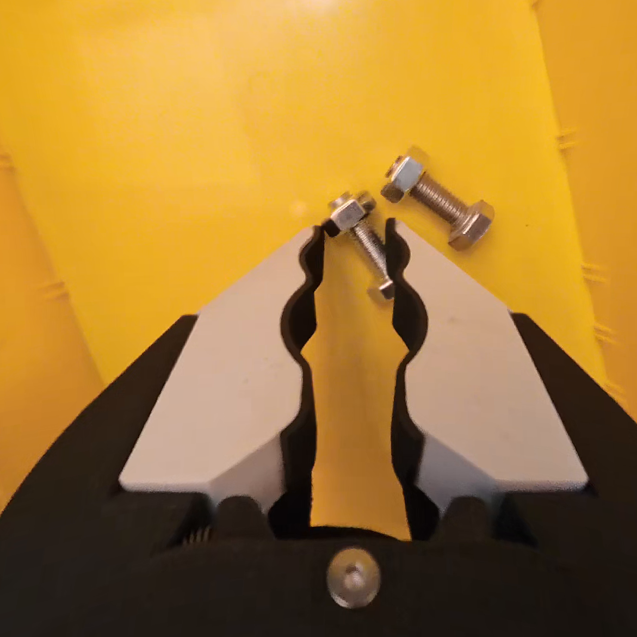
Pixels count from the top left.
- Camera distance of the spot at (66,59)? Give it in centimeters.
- 14.4 centimeters.
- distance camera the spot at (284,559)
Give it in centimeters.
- 5.5 centimeters.
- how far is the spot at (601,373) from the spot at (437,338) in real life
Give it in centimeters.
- 11.1 centimeters.
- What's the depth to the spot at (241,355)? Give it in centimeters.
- 8.7 centimeters.
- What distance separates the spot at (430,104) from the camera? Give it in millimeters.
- 136 millimeters.
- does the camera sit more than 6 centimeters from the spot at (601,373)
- Yes.
